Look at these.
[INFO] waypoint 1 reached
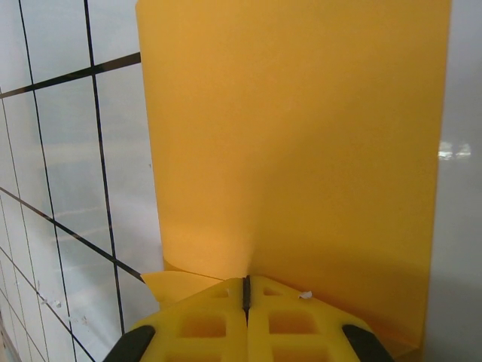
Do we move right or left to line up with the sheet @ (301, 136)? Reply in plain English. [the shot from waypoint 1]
Going by the photo, right.
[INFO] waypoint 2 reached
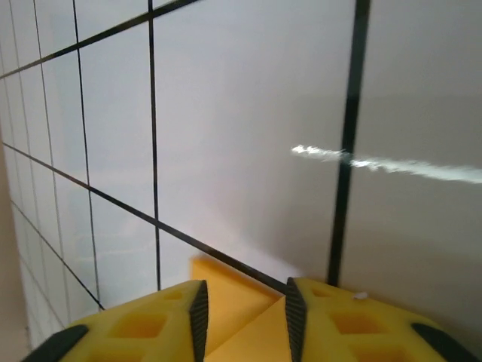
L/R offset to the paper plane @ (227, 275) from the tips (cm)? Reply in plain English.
0.8 centimetres to the left or so.
